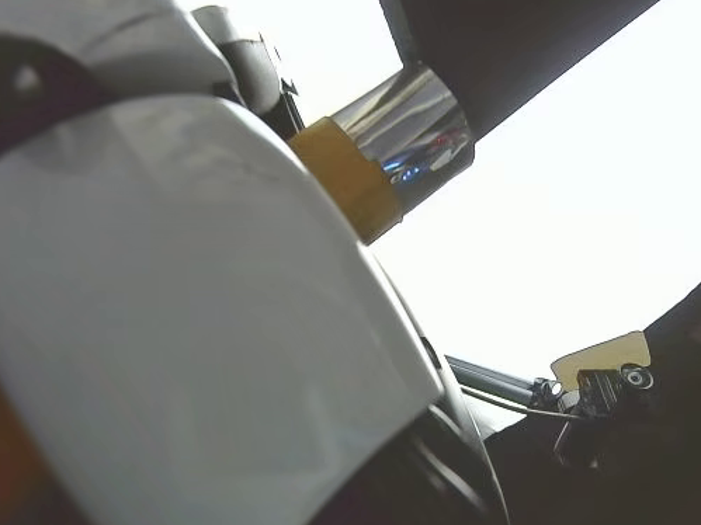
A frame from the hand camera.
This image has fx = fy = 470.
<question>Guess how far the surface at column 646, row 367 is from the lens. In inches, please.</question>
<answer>roughly 11.1 in</answer>
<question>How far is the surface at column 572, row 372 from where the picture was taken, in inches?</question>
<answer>roughly 12.2 in</answer>
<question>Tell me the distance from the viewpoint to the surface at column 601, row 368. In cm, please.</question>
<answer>roughly 29.7 cm</answer>
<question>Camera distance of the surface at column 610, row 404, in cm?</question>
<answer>roughly 28.2 cm</answer>
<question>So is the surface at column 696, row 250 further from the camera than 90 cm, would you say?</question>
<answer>no</answer>
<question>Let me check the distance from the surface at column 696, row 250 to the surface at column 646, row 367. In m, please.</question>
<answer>roughly 0.368 m</answer>
